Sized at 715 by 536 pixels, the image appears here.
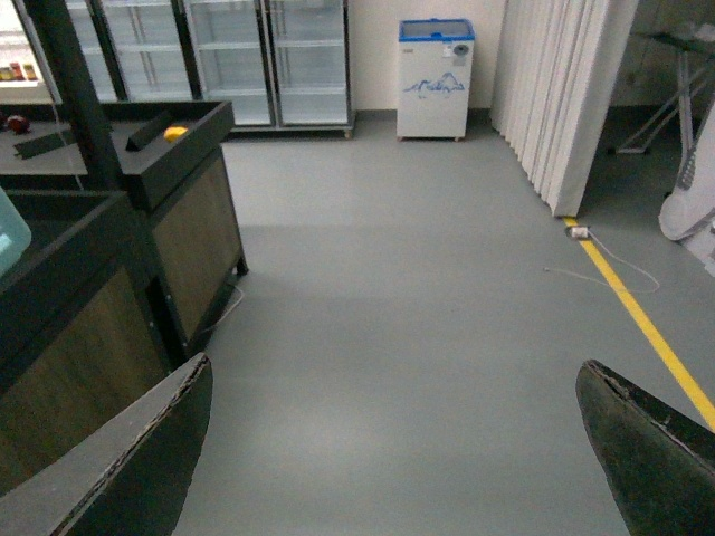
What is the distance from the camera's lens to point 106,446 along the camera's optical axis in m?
0.070

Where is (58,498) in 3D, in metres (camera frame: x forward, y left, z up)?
(0.060, 0.041, -0.031)

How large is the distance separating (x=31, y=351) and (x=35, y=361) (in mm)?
20

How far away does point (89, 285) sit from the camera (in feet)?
2.801

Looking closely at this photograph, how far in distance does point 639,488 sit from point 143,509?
3.46 inches

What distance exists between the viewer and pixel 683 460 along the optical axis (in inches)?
2.81

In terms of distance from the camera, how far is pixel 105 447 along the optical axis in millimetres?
70

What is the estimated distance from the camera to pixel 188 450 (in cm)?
8.7

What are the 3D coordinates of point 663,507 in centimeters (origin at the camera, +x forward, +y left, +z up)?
(7.6, -5.3, -4.0)

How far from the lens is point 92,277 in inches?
33.86

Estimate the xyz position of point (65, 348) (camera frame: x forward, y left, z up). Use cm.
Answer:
(79.2, 52.6, -13.6)

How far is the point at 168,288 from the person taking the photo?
3.742 feet

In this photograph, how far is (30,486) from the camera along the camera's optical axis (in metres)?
0.061

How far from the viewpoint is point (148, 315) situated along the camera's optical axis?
1058 mm
